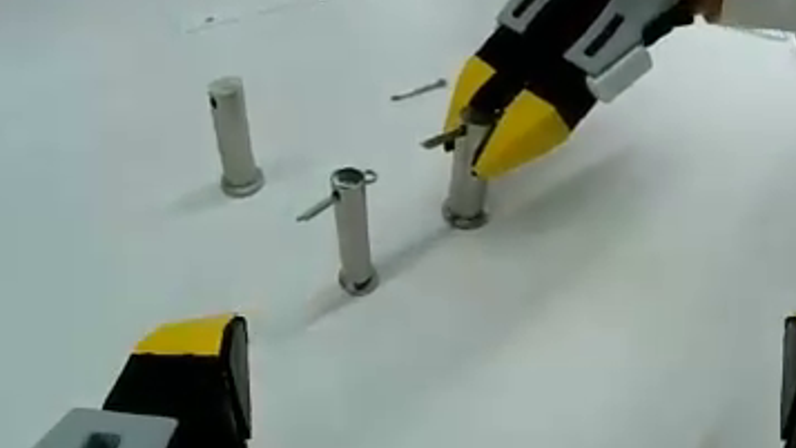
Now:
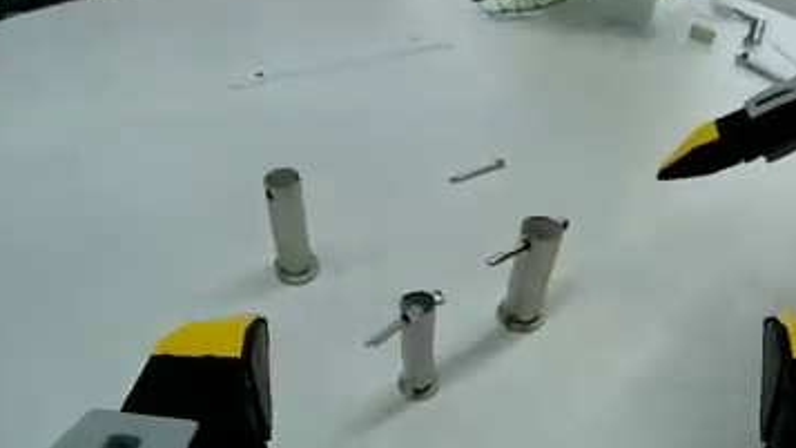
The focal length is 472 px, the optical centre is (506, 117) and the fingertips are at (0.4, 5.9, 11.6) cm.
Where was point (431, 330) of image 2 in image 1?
[364, 213]
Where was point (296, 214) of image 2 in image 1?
[240, 125]
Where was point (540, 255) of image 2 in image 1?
[475, 139]
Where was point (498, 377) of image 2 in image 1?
[443, 270]
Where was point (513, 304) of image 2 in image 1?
[456, 201]
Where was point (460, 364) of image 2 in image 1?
[403, 259]
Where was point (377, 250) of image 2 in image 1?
[319, 158]
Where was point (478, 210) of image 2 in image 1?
[419, 122]
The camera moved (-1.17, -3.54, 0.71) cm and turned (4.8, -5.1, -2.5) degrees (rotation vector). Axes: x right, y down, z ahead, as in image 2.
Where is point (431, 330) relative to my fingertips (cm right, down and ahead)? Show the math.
In image 1: (364, 213)
Lens distortion: too large to triangulate
Estimated depth ≈ 17.4 cm
Right of the camera ≈ -3.0 cm
Down from the camera ≈ 8.6 cm
From the fingertips = (right, down, depth) − fingertips = (-3.0, 8.6, 17.4) − (0.4, 5.9, 11.6) = (-3.4, 2.7, 5.8) cm
Is that point where the fingertips would close? no
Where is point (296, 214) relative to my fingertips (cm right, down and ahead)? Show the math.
In image 1: (240, 125)
Lens distortion: too large to triangulate
Estimated depth ≈ 22.0 cm
Right of the camera ≈ -10.7 cm
Down from the camera ≈ 4.9 cm
From the fingertips = (right, down, depth) − fingertips = (-10.7, 4.9, 22.0) − (0.4, 5.9, 11.6) = (-11.1, -1.0, 10.4) cm
Is that point where the fingertips would close? no
